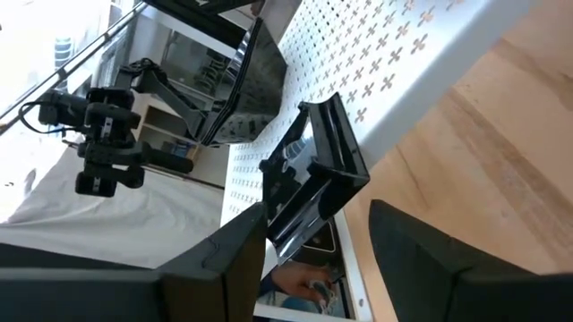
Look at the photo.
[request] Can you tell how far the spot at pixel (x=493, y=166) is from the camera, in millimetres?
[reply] Estimated at 201 mm.
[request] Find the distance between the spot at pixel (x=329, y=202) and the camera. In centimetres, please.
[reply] The depth is 11 cm.
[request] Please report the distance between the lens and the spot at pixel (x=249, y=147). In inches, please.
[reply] Depth: 10 in.
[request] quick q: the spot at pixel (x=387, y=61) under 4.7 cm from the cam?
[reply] Nope.
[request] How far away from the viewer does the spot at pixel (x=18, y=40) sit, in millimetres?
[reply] Depth: 2774 mm.
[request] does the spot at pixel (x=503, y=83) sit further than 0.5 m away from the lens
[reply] Nope.
